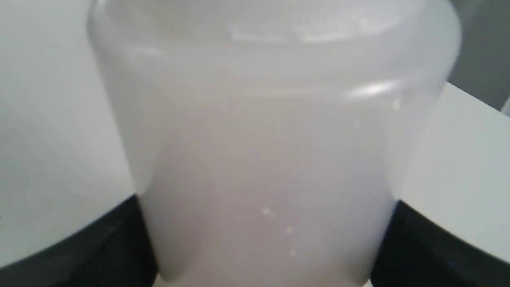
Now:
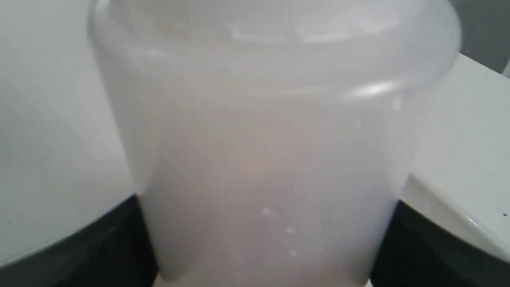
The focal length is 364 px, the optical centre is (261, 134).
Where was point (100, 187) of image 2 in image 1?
hidden
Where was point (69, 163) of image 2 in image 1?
[85, 210]
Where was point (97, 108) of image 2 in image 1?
[111, 152]
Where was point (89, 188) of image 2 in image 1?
hidden
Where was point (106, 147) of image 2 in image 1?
[121, 193]
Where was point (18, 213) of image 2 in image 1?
hidden
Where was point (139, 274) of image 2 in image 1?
on the gripper
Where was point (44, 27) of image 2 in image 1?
[59, 66]
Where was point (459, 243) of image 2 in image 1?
on the gripper
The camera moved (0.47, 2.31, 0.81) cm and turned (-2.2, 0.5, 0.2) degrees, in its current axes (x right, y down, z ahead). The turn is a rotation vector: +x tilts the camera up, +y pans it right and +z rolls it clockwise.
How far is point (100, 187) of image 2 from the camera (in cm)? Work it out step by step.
Same point in image 1: hidden, so can't triangulate
Depth by eye ≈ 22.4 cm
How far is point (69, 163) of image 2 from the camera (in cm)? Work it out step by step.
Same point in image 1: (85, 210)
Lens distortion: small
Corrected for the turn = (85, 210) rotated by (2.2, -0.5, -0.2) degrees = (83, 196)
Parallax in y = 196 − 163 = 33 px
Pixels from centre = 196 − 134 = 62 px
Depth = (focal length × move down − pixels from centre × move ahead) / parallax = (364 × 2.31 − 62 × 0.81) / 33 = (840.84 − 50.22) / 33 = 790.62 / 33 = 24.0 cm
